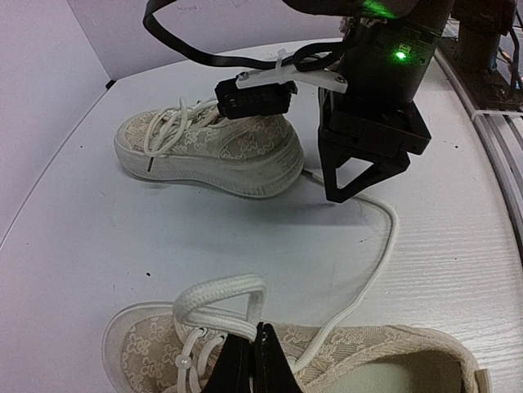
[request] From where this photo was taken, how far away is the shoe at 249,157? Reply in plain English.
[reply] The shoe at 249,157 is at a depth of 24 cm.
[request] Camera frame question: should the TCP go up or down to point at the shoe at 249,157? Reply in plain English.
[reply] In this camera frame, the fingers aim at the shoe at 249,157 once they move up.
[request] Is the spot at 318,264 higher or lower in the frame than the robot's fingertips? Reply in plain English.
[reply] In the frame, the spot at 318,264 appears higher than the robot's fingertips.
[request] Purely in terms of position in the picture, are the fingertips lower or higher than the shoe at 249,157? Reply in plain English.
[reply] The fingertips are lower in the picture.
